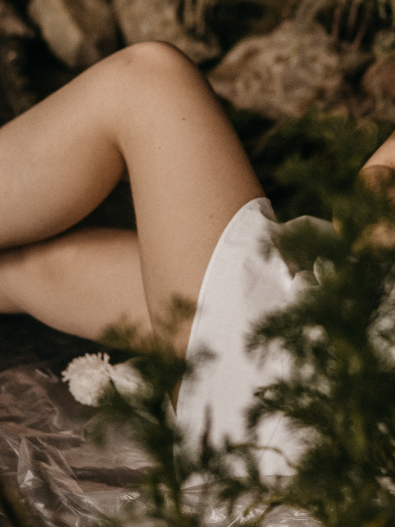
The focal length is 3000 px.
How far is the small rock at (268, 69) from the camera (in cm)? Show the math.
Opposite edges: (217, 92), (333, 41)
Real span ≈ 17.4 cm
Span in the image = √((333 − 217)² + (92 − 41)²) = 127 px
Depth = focal length × real span ÷ span in the image = 3000 × 17.4 ÷ 127 = 411.0 cm
